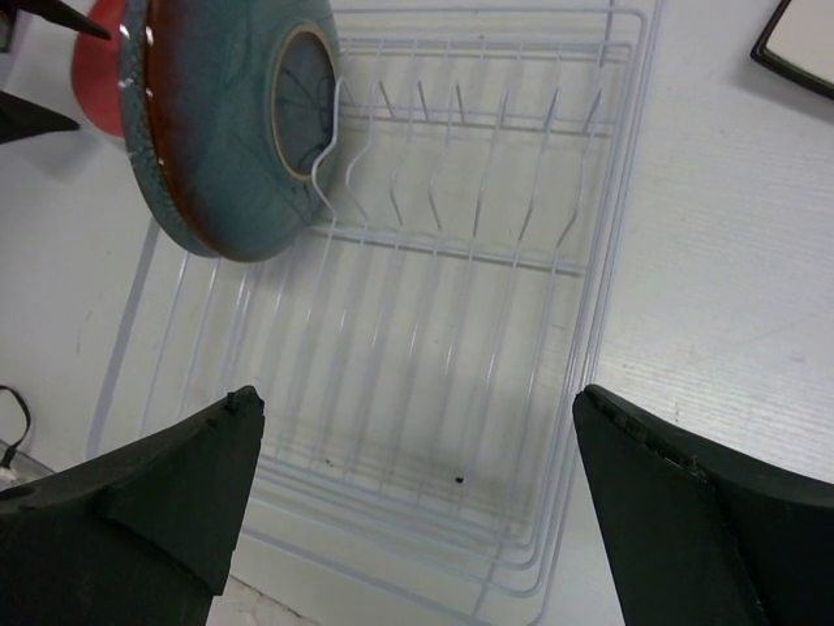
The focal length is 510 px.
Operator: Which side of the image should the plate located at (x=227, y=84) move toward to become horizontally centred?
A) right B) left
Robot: A) right
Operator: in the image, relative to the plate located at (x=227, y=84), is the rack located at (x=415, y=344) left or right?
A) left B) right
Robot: B) right
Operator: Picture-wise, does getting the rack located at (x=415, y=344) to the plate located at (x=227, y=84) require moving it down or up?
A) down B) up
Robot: B) up
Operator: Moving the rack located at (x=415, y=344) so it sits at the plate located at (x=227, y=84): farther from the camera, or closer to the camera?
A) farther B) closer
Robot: B) closer
